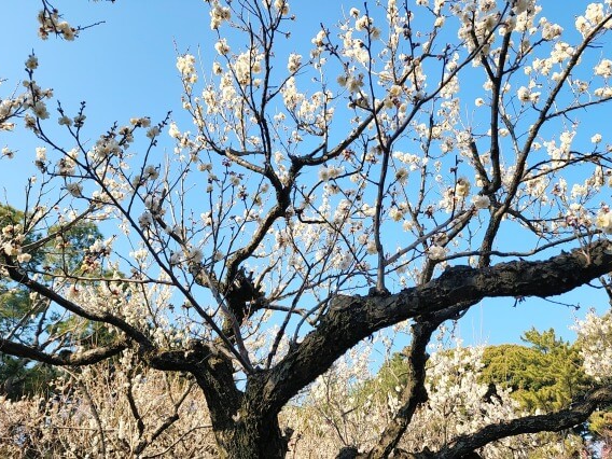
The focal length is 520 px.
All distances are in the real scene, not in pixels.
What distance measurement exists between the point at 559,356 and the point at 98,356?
10909 mm

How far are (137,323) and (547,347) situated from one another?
10.1 m

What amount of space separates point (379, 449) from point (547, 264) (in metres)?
1.56

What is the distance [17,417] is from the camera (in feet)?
26.0

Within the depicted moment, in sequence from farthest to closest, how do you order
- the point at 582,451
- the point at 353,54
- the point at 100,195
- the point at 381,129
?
1. the point at 582,451
2. the point at 100,195
3. the point at 353,54
4. the point at 381,129

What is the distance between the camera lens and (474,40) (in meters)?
2.83

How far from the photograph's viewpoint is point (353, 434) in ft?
20.1

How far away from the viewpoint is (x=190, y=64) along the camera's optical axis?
166 inches

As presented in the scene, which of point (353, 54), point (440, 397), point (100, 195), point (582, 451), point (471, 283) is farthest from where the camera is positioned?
point (582, 451)

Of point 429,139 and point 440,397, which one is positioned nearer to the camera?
point 429,139

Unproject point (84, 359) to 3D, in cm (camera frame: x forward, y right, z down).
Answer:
(392, -165, 97)

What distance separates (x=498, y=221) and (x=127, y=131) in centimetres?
238

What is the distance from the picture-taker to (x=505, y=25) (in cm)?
278

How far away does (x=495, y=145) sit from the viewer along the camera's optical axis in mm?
3159

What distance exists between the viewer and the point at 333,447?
8.51 meters

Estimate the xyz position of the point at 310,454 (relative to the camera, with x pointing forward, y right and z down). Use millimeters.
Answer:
(8500, 82, 3669)

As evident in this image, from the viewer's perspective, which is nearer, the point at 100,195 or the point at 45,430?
the point at 100,195

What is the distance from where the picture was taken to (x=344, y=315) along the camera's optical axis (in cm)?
274

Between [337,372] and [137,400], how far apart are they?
2.86m

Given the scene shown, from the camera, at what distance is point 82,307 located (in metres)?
3.86

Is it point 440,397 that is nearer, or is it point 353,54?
point 353,54

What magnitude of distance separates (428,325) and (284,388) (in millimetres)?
1005

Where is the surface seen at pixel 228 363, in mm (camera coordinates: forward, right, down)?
(3714, -546, 954)
